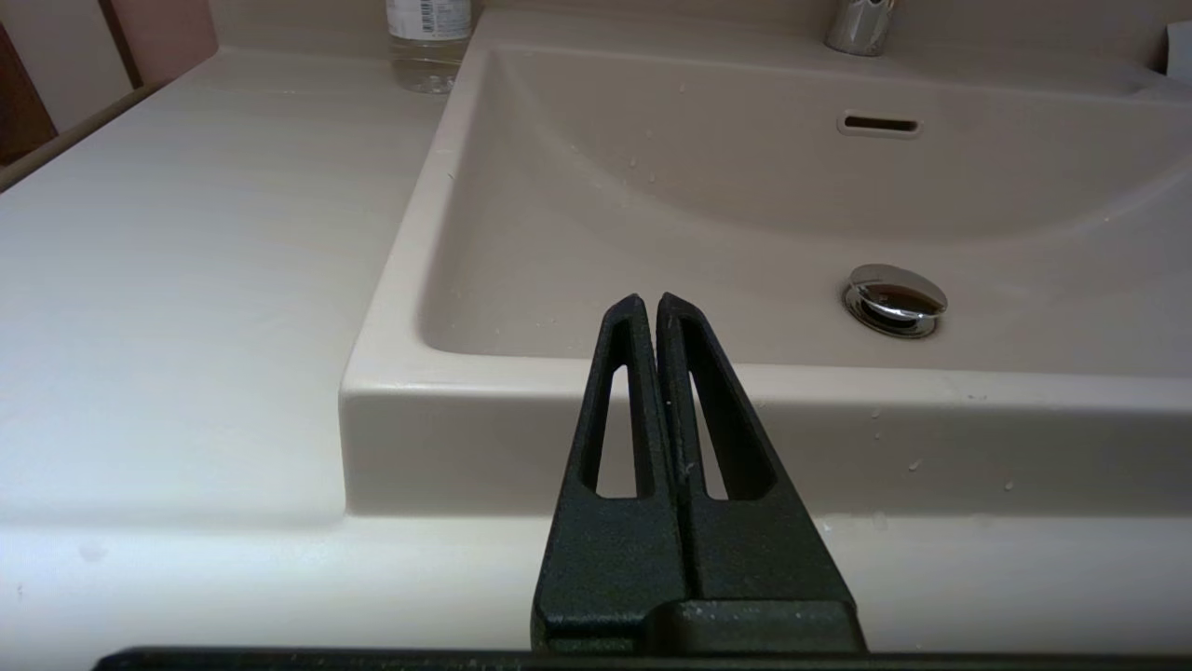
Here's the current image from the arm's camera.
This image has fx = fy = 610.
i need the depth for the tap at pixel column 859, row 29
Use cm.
49.6 centimetres
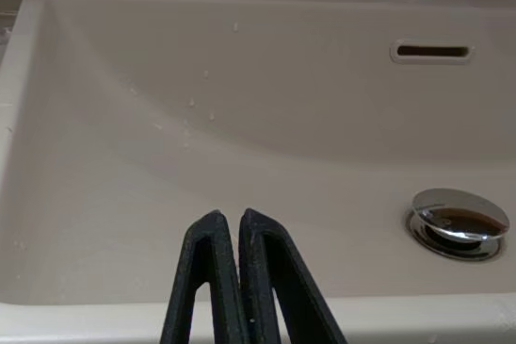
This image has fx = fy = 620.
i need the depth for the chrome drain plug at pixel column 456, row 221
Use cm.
44.3 centimetres
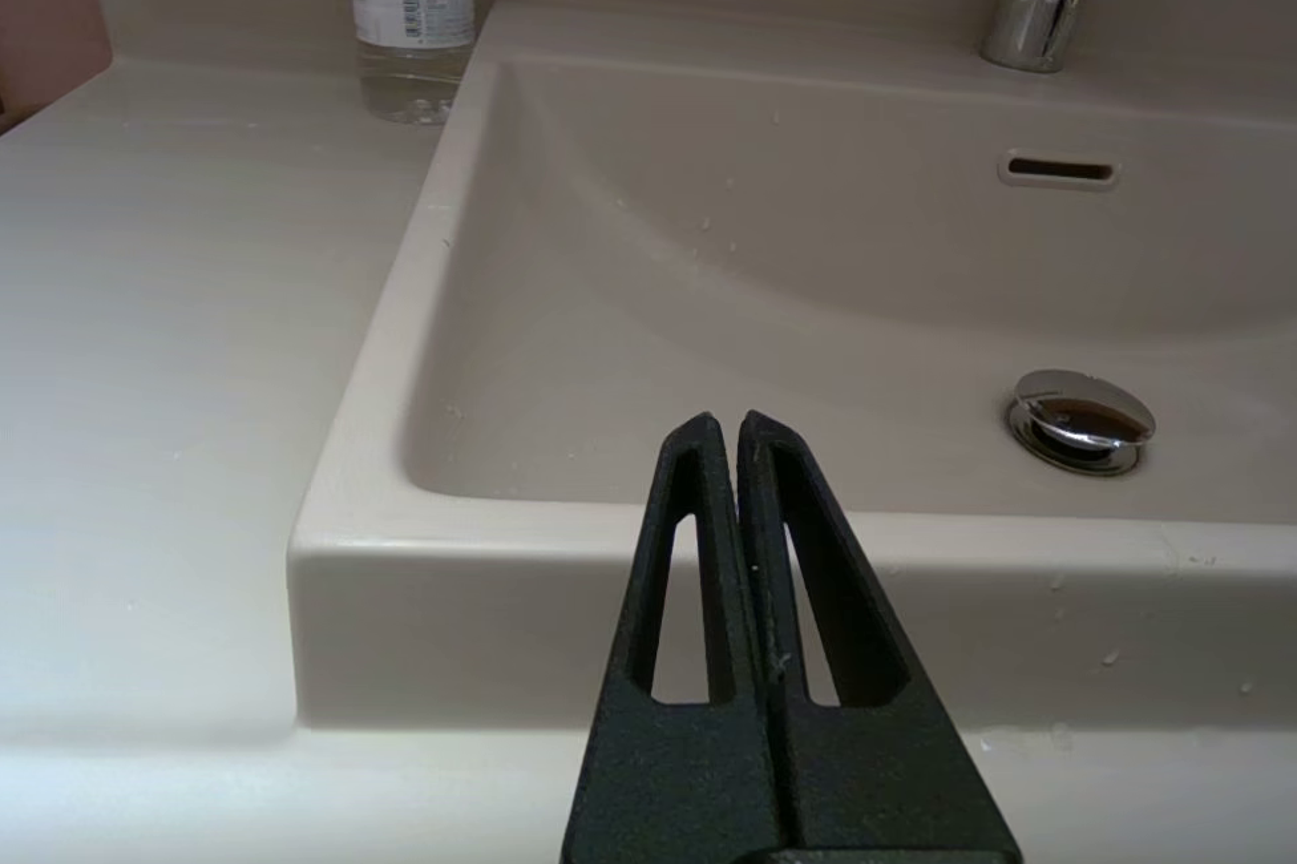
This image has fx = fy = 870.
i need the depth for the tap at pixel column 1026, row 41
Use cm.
49.7 centimetres
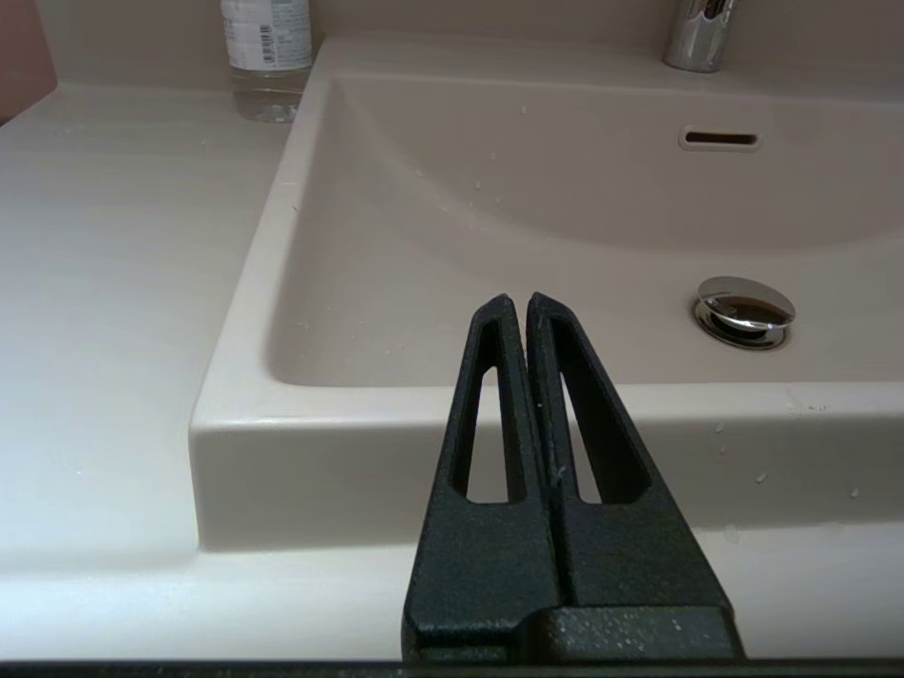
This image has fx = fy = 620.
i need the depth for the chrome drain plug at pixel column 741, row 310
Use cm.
44.2 centimetres
